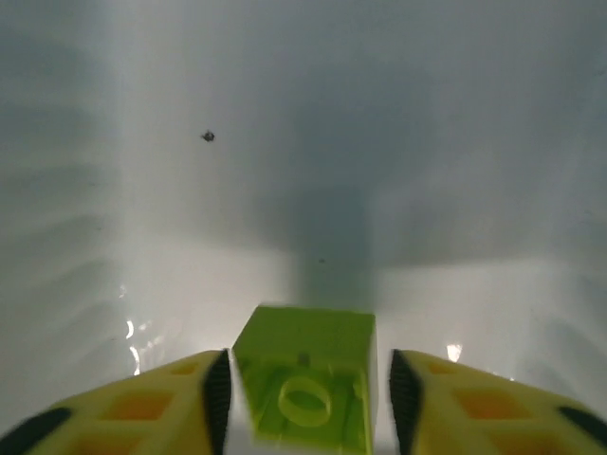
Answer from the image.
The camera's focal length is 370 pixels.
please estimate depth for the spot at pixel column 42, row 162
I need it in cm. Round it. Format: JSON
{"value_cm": 11}
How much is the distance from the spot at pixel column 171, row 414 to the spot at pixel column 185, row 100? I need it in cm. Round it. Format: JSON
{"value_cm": 8}
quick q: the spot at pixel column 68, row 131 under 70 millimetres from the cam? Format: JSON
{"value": false}
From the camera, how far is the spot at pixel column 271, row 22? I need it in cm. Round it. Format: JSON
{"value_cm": 10}
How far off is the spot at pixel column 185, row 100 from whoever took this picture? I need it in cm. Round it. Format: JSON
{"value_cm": 11}
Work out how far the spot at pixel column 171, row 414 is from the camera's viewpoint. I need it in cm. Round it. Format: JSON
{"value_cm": 6}
